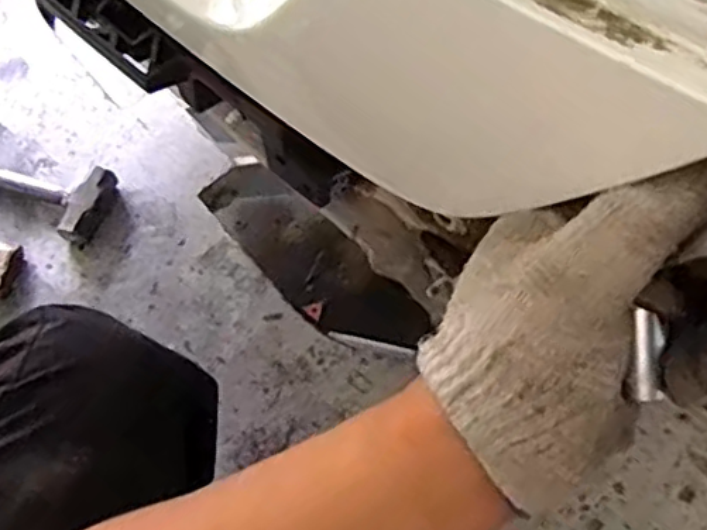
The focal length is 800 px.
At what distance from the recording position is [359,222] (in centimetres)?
70.7

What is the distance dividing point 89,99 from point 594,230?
1.032 meters

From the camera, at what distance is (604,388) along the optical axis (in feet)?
0.888

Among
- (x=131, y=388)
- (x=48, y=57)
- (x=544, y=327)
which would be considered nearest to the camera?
(x=544, y=327)

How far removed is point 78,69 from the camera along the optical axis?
1.170 meters

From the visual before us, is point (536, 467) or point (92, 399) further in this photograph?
point (92, 399)

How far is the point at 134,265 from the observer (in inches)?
40.99

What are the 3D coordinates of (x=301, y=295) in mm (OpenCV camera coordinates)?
(-109, 59, 1599)

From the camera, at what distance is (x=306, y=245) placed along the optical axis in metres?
1.610

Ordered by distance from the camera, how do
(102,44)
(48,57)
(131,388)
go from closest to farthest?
1. (102,44)
2. (131,388)
3. (48,57)

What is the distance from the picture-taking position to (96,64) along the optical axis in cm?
117.8

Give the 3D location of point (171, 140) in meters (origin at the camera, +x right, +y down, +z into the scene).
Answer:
(-0.262, -0.179, 1.114)

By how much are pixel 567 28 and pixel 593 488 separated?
0.814 metres

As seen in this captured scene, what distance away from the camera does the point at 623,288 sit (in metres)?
0.258

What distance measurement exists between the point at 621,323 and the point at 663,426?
30.74 inches

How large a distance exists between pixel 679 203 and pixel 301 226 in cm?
138.0

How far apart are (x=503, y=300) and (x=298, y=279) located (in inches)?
52.72

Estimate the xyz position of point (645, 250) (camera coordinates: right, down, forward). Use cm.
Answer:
(8.8, -0.5, 25.6)

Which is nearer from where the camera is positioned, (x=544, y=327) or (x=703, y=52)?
(x=703, y=52)

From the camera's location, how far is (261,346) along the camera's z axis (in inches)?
39.89

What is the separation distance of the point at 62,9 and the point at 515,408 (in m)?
0.327

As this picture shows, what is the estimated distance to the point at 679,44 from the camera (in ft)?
0.723
